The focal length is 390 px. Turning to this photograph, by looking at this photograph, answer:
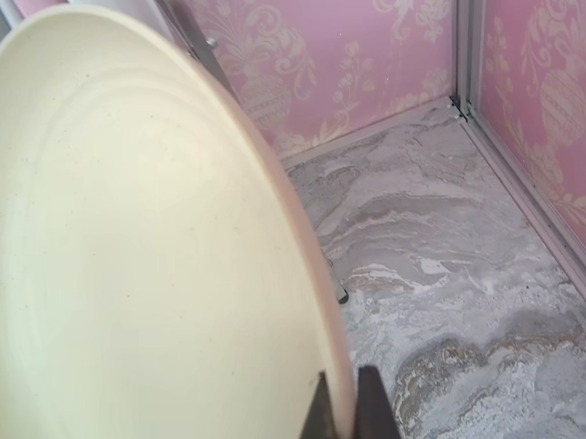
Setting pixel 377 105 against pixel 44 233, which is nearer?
pixel 44 233

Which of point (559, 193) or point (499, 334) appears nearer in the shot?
point (499, 334)

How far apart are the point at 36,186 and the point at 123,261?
5.0cm

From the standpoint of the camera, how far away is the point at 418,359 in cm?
44.7

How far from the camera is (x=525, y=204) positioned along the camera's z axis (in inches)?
19.35

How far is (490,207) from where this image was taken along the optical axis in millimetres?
505

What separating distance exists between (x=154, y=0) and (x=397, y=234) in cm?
39.3

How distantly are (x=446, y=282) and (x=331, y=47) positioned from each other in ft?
1.133

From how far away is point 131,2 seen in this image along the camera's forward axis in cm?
24.3

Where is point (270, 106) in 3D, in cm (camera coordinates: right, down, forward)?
(-3.1, -16.9, 60.8)

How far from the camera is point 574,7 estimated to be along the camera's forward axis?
33.7 centimetres

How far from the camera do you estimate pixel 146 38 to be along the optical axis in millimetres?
102

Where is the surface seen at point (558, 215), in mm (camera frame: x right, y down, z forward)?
(351, -5, 476)

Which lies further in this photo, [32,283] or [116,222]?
[32,283]

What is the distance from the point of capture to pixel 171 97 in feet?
0.386

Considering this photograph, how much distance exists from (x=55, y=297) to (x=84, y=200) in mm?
50

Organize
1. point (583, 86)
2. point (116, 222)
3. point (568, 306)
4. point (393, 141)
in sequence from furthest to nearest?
point (393, 141)
point (568, 306)
point (583, 86)
point (116, 222)

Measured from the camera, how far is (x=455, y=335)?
17.52 inches

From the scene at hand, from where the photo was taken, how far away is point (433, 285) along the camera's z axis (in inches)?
18.94

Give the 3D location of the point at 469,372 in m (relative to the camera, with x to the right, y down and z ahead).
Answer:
(0.193, 0.153, 0.422)

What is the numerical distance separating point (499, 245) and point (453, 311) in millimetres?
102

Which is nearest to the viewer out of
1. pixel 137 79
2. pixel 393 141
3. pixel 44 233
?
pixel 137 79

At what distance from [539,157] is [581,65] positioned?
170mm
